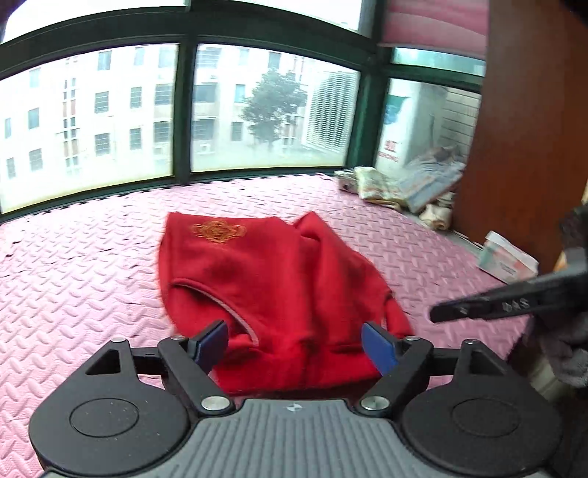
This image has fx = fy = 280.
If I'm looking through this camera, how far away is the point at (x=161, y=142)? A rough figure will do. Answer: 25 inches
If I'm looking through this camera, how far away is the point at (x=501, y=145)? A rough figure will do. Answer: 17 inches
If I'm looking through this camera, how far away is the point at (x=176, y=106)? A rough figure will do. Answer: 22 inches
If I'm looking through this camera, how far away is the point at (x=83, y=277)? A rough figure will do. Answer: 12 inches
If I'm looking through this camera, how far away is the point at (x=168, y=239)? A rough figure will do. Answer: 10 inches
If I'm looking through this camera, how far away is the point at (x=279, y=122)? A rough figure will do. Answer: 30 inches
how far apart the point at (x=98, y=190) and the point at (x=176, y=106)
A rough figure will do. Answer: 12 inches
